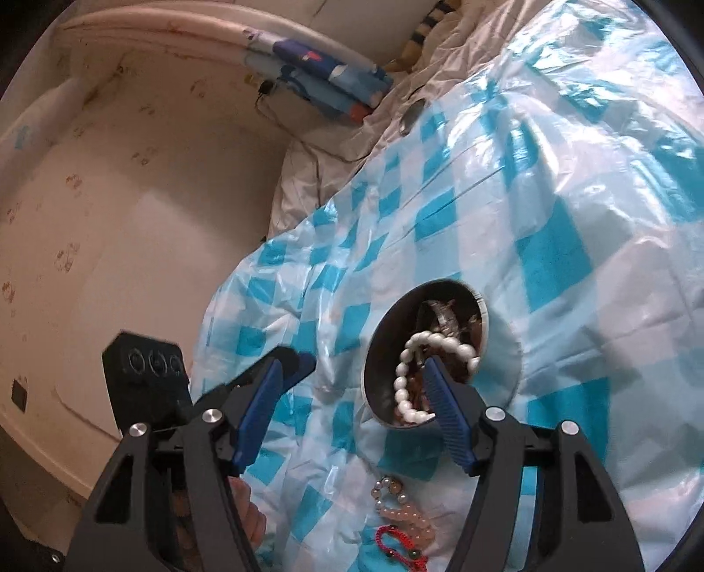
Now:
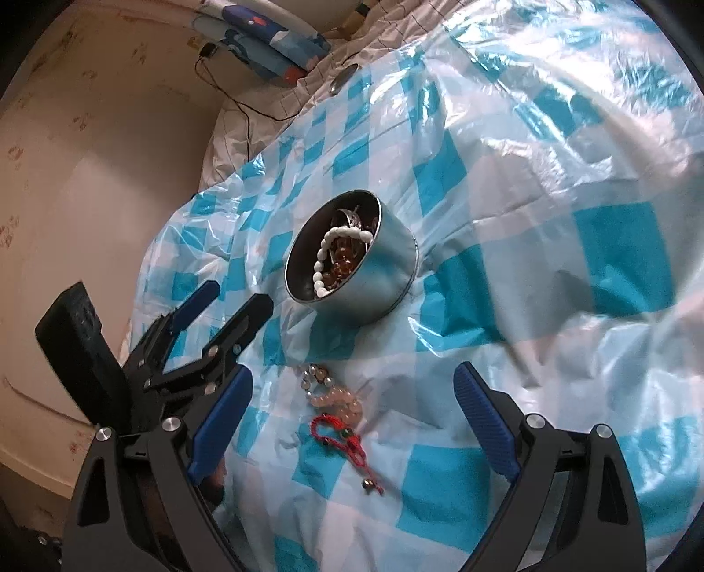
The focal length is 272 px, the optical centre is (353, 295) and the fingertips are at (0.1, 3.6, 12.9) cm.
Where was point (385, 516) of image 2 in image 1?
out of view
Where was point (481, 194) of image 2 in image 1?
[612, 305]
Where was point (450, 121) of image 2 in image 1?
[559, 182]
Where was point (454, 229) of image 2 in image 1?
[576, 350]
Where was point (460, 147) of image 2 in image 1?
[582, 227]
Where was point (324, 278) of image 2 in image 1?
[408, 384]
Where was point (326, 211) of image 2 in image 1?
[412, 299]
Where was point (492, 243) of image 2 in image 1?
[621, 378]
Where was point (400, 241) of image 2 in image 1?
[501, 348]
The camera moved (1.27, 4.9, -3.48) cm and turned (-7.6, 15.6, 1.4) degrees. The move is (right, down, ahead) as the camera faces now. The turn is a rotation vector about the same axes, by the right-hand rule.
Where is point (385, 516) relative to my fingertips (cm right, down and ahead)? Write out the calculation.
In image 1: out of view, so can't triangulate
Estimated depth ≈ 12.2 cm
Right of the camera ≈ 2.0 cm
Down from the camera ≈ 13.3 cm
Offset = (right, down, depth) - fingertips = (2.0, 13.3, 12.2) - (0.1, 3.6, 12.9) = (1.9, 9.7, -0.7) cm
Between the fingers? no
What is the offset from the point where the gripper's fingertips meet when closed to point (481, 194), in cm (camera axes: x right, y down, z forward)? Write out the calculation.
In image 1: (612, 305)
Lens distortion: too large to triangulate
Estimated depth ≈ 13.9 cm
Right of the camera ≈ 7.5 cm
Down from the camera ≈ -5.9 cm
Offset = (right, down, depth) - fingertips = (7.5, -5.9, 13.9) - (0.1, 3.6, 12.9) = (7.4, -9.5, 1.0) cm
Between the fingers? no
